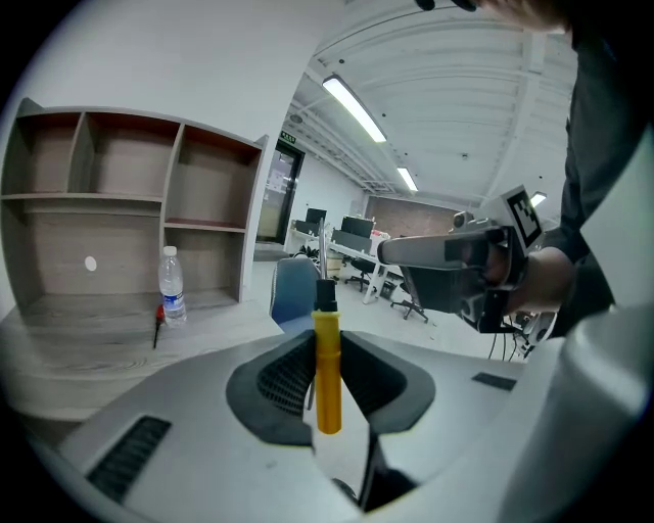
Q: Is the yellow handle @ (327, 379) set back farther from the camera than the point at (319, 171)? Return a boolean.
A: False
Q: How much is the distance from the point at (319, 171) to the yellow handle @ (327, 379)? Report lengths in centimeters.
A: 438.7 centimeters.
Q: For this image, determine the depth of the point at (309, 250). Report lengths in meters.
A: 3.787 meters.
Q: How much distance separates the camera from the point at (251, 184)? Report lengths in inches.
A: 17.9 inches.
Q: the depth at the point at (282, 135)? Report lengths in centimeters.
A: 223.9 centimeters.
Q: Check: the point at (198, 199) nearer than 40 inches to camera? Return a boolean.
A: True
